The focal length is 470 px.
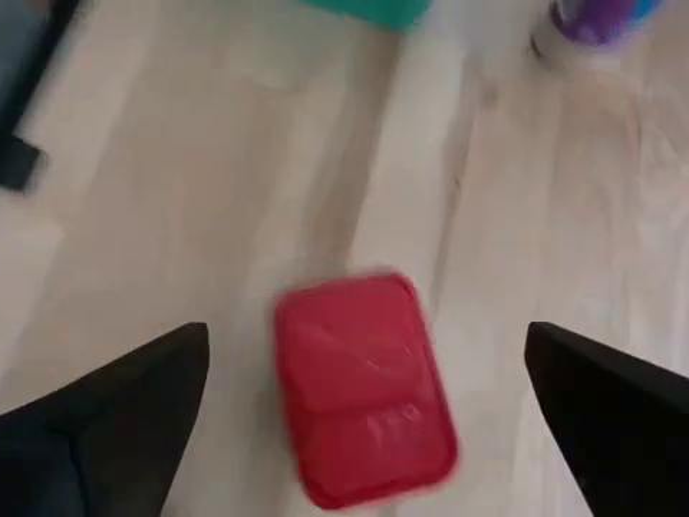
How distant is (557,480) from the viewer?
209 millimetres

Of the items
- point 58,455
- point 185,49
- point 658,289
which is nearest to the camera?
point 58,455

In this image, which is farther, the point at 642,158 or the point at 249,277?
the point at 642,158

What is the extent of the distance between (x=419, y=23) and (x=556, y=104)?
3.58 inches

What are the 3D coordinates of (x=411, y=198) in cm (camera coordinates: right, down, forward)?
(3.4, -3.1, 24.3)

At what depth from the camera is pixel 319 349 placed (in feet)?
0.45

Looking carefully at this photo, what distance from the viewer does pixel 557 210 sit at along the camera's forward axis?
247 mm

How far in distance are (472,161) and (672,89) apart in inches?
5.15

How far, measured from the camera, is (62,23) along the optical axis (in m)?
0.26

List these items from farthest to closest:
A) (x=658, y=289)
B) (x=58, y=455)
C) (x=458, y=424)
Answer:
(x=658, y=289) > (x=458, y=424) > (x=58, y=455)

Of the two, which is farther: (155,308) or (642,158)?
(642,158)

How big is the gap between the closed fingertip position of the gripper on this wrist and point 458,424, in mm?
126

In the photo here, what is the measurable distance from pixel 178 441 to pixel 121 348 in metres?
0.14

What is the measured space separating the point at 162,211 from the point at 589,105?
0.790 feet

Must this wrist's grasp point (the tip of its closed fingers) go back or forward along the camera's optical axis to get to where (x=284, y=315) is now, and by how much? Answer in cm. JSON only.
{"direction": "forward", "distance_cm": 3.3}

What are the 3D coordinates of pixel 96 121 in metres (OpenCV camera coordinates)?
(-0.133, -0.073, 0.242)

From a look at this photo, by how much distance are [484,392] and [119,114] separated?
234 mm

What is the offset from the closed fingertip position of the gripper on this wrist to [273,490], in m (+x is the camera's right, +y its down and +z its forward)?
(-0.037, 0.081, 0.089)

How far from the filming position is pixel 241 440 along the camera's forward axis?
0.20 meters

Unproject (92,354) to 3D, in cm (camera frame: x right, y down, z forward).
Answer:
(-11.7, 4.4, 20.9)

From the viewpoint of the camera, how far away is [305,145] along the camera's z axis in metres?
0.25

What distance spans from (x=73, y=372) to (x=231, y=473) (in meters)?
0.09

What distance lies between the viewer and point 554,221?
0.24 meters

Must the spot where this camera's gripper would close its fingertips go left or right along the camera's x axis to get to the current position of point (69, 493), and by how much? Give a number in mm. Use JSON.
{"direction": "left", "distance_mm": 40}

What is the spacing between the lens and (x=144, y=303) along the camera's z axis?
21.7 centimetres

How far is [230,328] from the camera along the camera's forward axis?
217mm

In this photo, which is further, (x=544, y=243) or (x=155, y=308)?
(x=544, y=243)
